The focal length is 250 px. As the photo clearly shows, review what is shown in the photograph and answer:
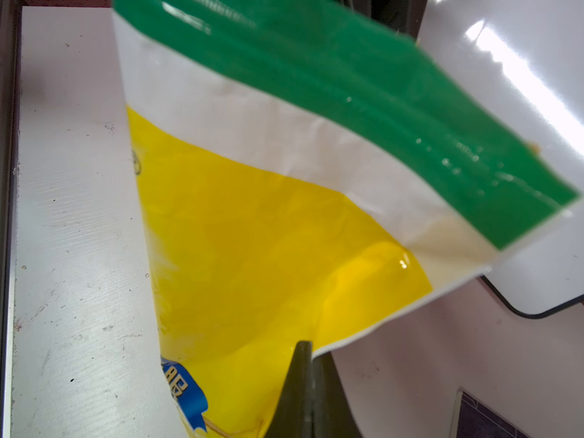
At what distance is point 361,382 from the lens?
27.9cm

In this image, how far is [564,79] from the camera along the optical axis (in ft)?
0.757

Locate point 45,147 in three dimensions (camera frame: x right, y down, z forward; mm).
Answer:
(-335, -92, 359)

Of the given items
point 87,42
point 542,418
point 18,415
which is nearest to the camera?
point 18,415

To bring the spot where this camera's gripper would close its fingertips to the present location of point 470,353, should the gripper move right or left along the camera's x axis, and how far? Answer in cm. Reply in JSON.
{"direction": "right", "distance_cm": 22.9}

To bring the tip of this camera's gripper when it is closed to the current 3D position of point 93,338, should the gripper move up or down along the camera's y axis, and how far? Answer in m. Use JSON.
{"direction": "down", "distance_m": 0.064}

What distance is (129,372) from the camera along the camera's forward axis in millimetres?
258

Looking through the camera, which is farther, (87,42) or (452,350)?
(87,42)

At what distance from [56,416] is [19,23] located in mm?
604

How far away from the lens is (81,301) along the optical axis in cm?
28.0

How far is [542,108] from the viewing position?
24.5 centimetres

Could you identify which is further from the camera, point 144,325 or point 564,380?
point 564,380

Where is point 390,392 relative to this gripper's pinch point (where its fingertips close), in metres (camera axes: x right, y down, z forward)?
(0.106, 0.138, 0.183)

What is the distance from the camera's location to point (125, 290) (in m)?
0.291

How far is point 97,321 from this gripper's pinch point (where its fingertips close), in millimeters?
281

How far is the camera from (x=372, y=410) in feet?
0.880

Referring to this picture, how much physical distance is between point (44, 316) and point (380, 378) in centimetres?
36.5

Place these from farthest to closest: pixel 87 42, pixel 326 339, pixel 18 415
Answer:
pixel 87 42, pixel 18 415, pixel 326 339

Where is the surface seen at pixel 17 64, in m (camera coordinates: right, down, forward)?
(-0.436, -0.231, 0.421)

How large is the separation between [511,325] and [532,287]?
0.100 meters

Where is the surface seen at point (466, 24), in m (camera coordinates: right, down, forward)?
(0.210, -0.217, 0.276)

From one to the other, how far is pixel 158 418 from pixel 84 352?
0.317 ft

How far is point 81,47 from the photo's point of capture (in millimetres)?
461

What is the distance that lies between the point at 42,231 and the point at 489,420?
0.560 m

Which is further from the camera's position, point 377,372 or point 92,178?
point 92,178

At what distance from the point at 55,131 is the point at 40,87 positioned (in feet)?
0.316

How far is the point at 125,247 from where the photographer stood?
1.026ft
